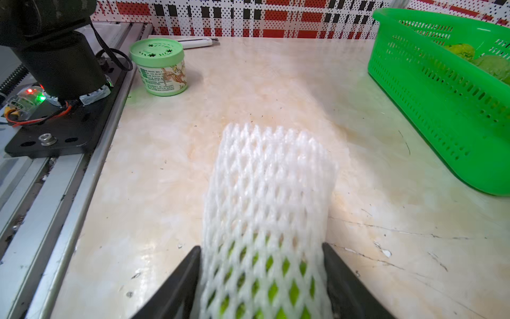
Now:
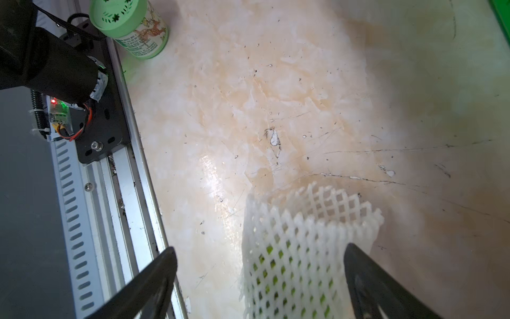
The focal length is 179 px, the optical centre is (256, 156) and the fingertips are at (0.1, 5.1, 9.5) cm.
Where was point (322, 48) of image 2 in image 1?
[314, 133]
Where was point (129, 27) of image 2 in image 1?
[159, 64]
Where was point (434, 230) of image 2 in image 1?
out of view
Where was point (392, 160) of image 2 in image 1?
[385, 239]
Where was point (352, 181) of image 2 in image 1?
[347, 254]
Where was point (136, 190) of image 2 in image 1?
[58, 206]
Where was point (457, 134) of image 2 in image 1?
[437, 226]
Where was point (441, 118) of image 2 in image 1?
[419, 209]
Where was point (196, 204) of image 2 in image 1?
[140, 243]
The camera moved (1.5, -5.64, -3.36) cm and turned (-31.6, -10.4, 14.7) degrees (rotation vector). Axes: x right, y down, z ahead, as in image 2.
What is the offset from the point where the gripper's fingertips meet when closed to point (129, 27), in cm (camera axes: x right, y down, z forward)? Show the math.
In image 1: (159, 64)
Lens distortion: small
Without the rotation = (159, 64) rotated by (31.6, 10.4, -14.7) degrees = (115, -59)
Disparity in y = -59 - 27 = -86 px
Pixels from centre = -59 - 156 = -215 px
Depth = (focal length * move down - pixels from centre * move ahead) / disparity = (179 * (-5.64) - (-215) * (-3.36)) / (-86) = (-1009.56 - 722.4) / (-86) = -1731.96 / (-86) = 20.1 cm
Right of the camera ≈ -14.4 cm
Down from the camera ≈ -13.6 cm
Offset = (right, down, depth) - fingertips = (-14.4, -13.6, 20.1) - (0.1, 5.1, 9.5) = (-14.5, -18.7, 10.6) cm
If I closed now, would that point be between the fingertips? no
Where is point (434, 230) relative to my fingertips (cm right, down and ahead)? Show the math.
In image 1: out of view, so can't triangulate
Depth by eye ≈ 16.2 cm
Right of the camera ≈ 16.2 cm
Down from the camera ≈ 6.2 cm
Offset = (right, down, depth) - fingertips = (16.2, 6.2, 16.2) - (0.1, 5.1, 9.5) = (16.1, 1.1, 6.7) cm
If I closed now, would that point be between the fingertips? no
